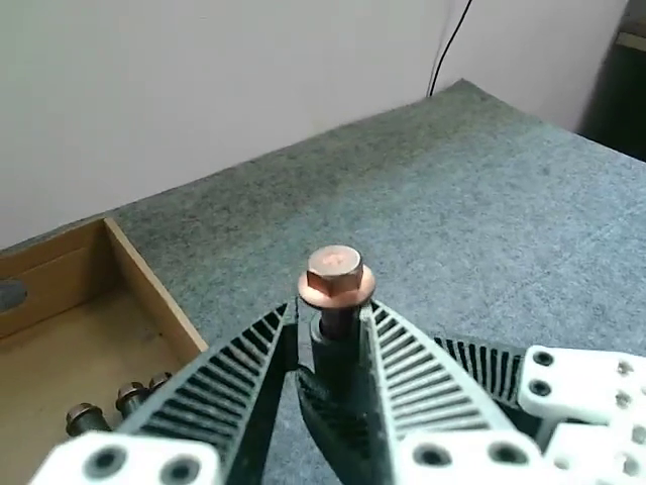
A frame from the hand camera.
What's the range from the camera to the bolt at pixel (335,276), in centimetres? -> 11.3 cm
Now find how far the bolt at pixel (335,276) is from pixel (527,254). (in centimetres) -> 34.9 cm
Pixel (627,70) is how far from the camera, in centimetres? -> 97.4 cm
